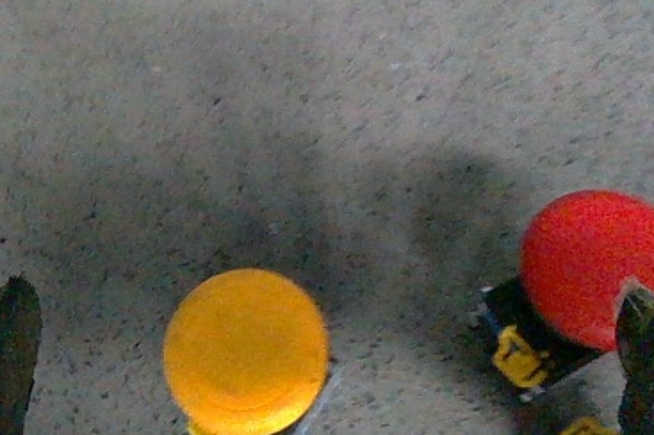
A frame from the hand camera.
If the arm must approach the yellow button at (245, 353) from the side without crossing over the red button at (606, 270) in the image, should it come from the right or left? left
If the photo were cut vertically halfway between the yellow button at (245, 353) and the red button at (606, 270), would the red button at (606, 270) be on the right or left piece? right
